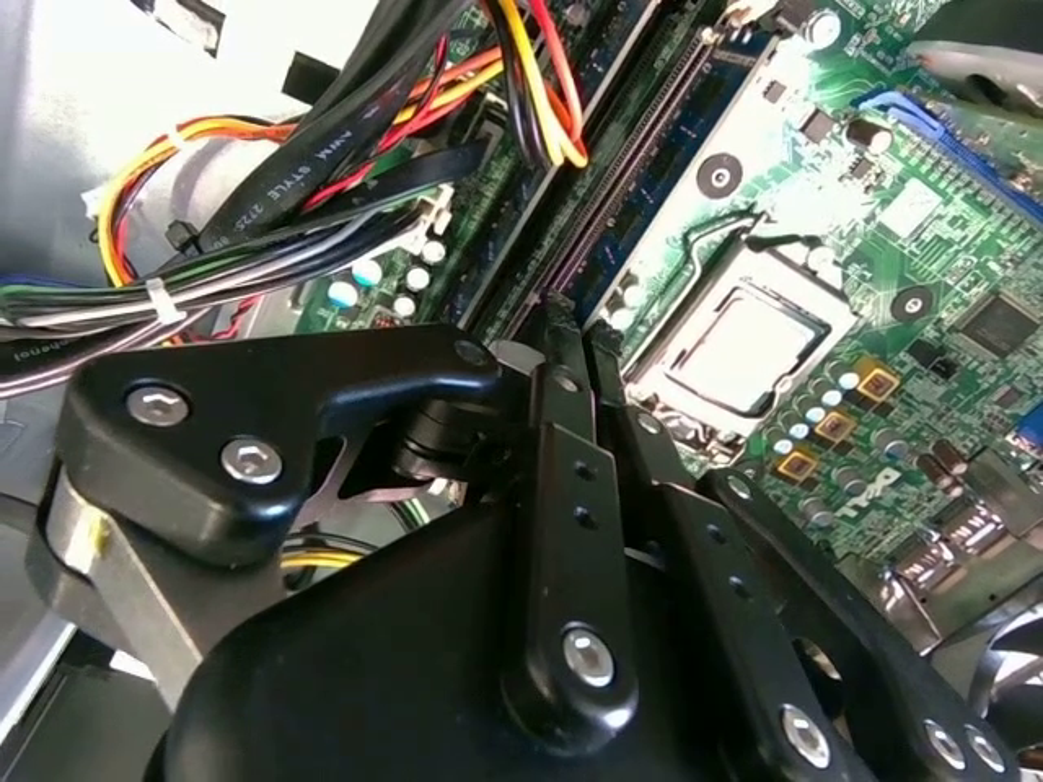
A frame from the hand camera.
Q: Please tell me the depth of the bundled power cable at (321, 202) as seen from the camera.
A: 11.4 cm
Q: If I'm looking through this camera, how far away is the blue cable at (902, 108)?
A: 14.6 cm
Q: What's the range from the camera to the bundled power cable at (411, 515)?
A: 21.7 cm
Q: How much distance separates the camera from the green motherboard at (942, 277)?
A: 18.5 cm
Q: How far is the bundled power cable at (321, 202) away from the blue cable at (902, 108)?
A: 13.0 cm
